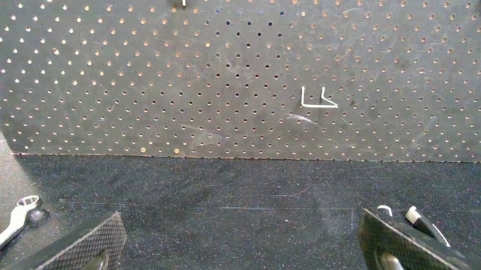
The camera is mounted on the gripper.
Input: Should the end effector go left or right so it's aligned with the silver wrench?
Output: left
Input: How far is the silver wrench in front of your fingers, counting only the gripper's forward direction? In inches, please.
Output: 5.6
